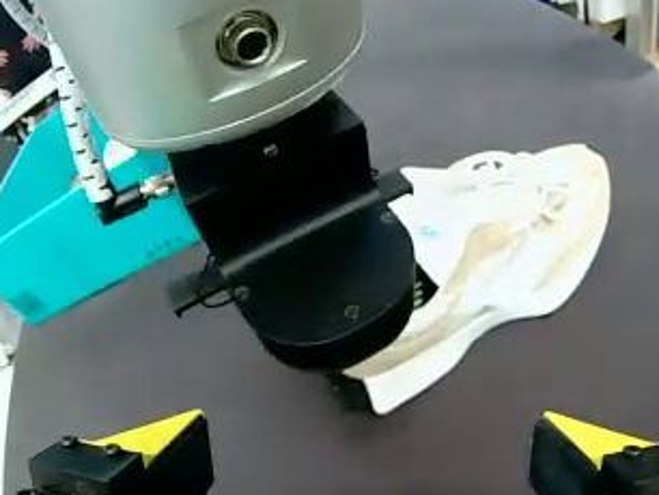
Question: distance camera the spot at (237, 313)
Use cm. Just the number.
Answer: 43.6

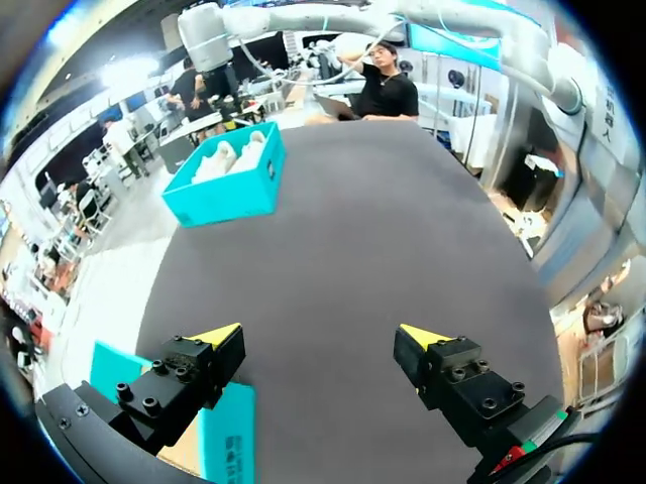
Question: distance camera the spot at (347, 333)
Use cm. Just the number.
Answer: 33.1

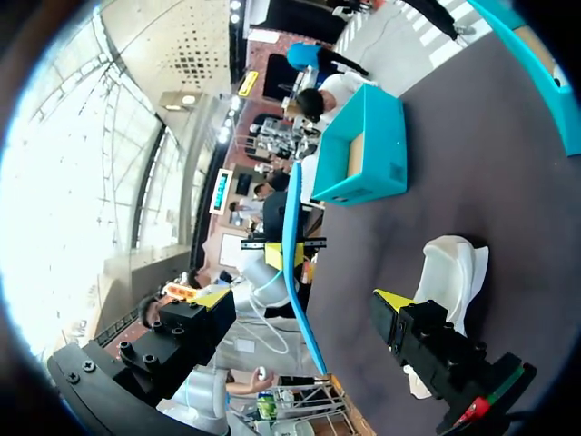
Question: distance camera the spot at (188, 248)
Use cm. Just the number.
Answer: 643.6

